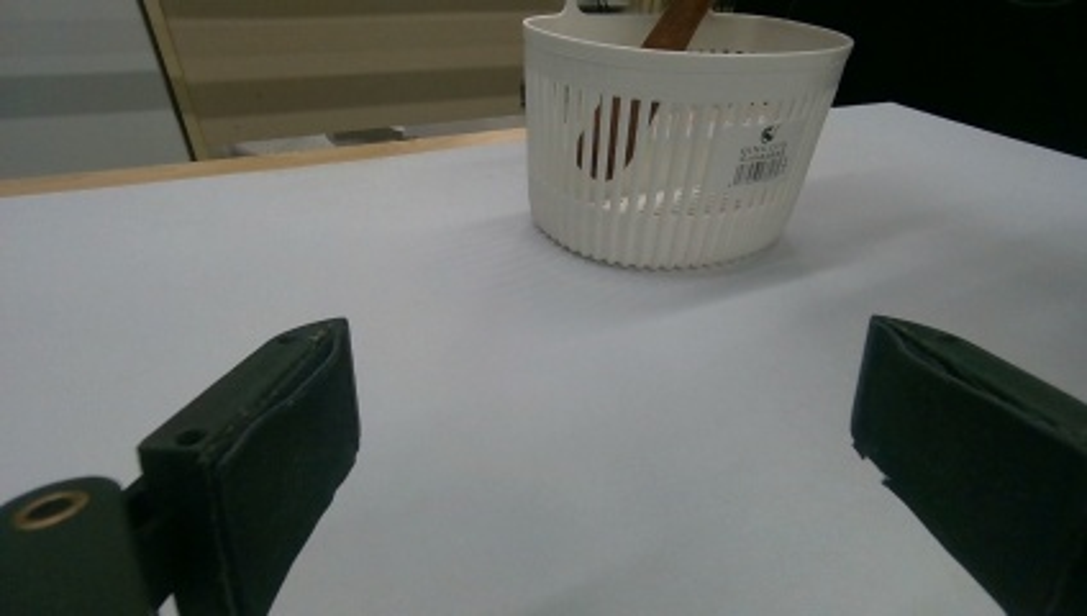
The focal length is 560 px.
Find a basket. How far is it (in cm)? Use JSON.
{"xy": [672, 134], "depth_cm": 23.2}
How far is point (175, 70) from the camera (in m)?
1.14
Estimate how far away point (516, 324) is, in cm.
23.6
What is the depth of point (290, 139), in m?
1.33
